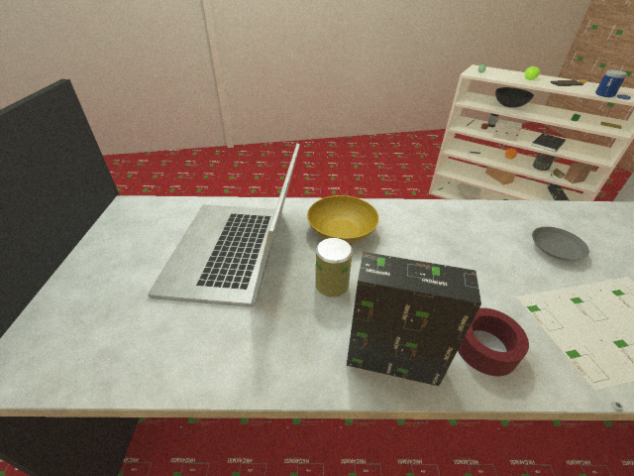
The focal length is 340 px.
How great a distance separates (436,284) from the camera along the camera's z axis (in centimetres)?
46.2

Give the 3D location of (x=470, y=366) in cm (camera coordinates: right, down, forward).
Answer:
(27.6, 23.1, 61.1)

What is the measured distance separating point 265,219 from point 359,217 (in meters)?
0.25

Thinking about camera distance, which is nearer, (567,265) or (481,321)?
(481,321)

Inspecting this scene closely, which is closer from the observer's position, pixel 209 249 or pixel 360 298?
pixel 360 298

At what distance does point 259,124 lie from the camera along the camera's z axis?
272.1cm

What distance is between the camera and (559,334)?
665 millimetres

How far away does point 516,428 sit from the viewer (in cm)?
115.1

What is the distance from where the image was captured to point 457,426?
115.3 centimetres

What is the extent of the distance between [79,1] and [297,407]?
263.6 centimetres

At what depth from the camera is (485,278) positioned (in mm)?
778

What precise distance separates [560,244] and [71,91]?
1.27 meters

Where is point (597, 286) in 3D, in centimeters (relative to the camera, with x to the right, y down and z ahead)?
(63.3, 10.8, 76.4)

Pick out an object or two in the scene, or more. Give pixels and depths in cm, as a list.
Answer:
- box (410, 316): 48.6 cm
- laptop (222, 254): 80.7 cm

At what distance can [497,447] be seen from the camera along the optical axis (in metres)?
1.11

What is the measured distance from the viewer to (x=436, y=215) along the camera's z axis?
37.79 inches

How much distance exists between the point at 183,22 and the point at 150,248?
79.39 inches

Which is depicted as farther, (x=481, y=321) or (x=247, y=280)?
(x=247, y=280)
